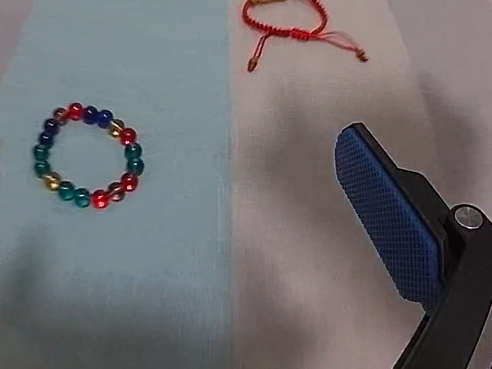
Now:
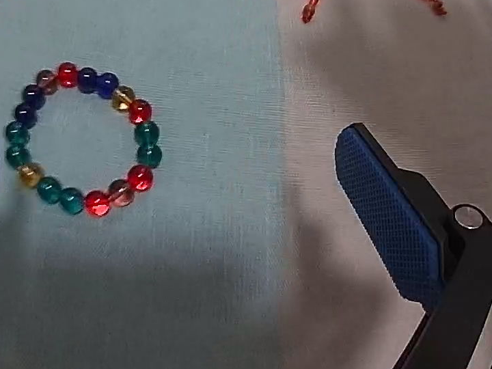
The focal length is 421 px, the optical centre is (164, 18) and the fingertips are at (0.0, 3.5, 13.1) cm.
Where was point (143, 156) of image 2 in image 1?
[131, 167]
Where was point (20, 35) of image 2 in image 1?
[38, 81]
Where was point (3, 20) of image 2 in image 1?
[24, 69]
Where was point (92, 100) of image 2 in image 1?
[93, 129]
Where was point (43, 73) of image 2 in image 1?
[58, 110]
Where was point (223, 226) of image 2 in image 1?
[190, 227]
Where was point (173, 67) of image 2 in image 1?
[152, 105]
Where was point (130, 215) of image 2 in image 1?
[123, 208]
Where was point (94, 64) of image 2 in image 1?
[95, 103]
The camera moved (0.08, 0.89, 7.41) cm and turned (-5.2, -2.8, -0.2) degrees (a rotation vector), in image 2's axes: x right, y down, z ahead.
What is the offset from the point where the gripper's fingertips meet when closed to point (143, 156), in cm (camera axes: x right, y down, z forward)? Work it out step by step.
Same point in image 1: (131, 167)
Lens distortion: too large to triangulate
Estimated depth ≈ 15.7 cm
Right of the camera ≈ -0.8 cm
Down from the camera ≈ 5.4 cm
Offset = (right, down, depth) − fingertips = (-0.8, 5.4, 15.7) − (0.0, 3.5, 13.1) = (-0.8, 1.9, 2.6) cm
If I closed now, would that point be between the fingertips? no
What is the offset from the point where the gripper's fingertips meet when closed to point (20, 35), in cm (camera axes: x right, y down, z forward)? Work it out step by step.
Same point in image 1: (38, 81)
Lens distortion: small
Corrected for the turn = (38, 81) rotated by (5.2, 2.8, 0.2) degrees = (61, 41)
Parallax in x = 61 − 20 = 41 px
Pixels from centre = 61 − 164 = -103 px
Depth = (focal length × move right − pixels from centre × move ahead) ÷ parallax = (421 × 0.08 − (-103) × 7.41) ÷ 41 = (33.68 − (-763.23)) ÷ 41 = 796.91 ÷ 41 = 19.4 cm
Right of the camera ≈ -6.9 cm
Down from the camera ≈ 0.8 cm
Offset = (right, down, depth) − fingertips = (-6.9, 0.8, 19.4) − (0.0, 3.5, 13.1) = (-6.9, -2.7, 6.3) cm
If I closed now, would that point be between the fingertips? no
